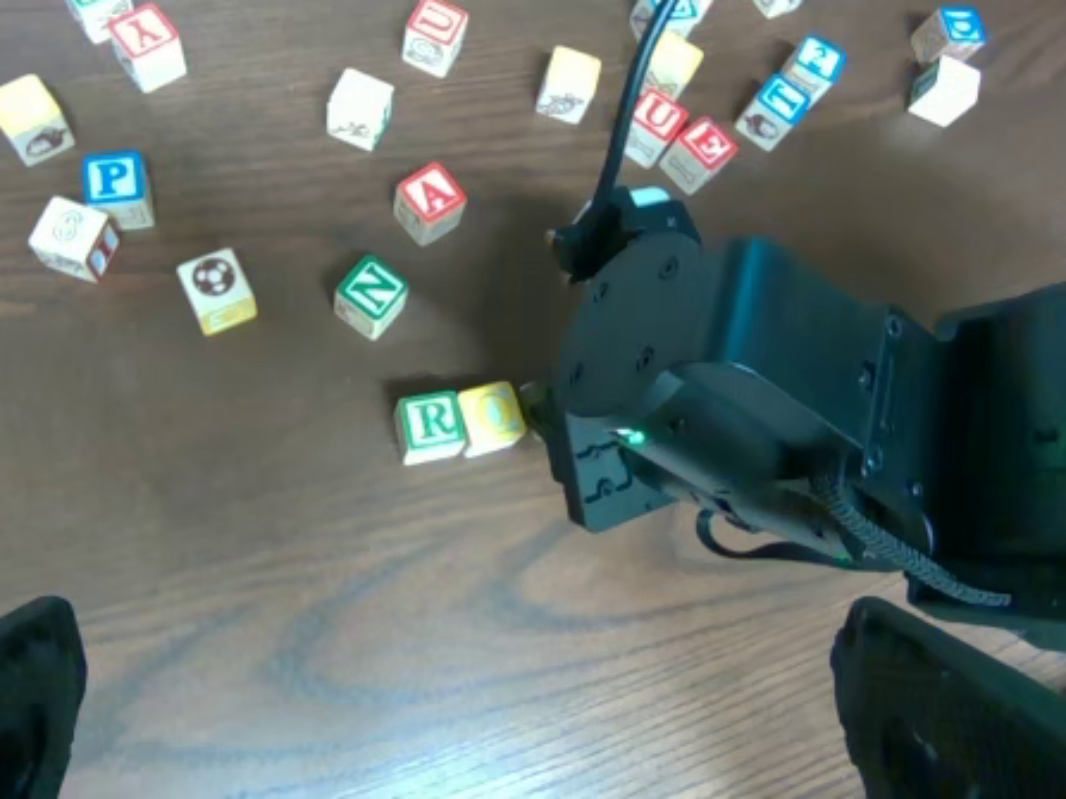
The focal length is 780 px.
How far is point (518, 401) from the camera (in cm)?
41.6
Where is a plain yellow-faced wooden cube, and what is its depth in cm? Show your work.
Location: (490, 406)
Endpoints: (482, 386), (498, 448)
Size in the image = √((498 - 482)² + (448 - 386)²) = 64 px
Real size ≈ 3.3 cm
Distance from the camera = focal length × real size / size in the image = 780 × 3.3 / 64 = 40.2 cm
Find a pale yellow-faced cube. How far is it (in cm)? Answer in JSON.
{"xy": [571, 84], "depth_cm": 47.3}
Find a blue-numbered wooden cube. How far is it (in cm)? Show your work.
Location: (115, 175)
Endpoints: (113, 154), (121, 227)
Size in the image = √((121 - 113)² + (227 - 154)²) = 73 px
Real size ≈ 3.8 cm
Distance from the camera = focal length × real size / size in the image = 780 × 3.8 / 73 = 40.6 cm
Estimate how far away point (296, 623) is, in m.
0.383
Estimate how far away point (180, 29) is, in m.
0.471
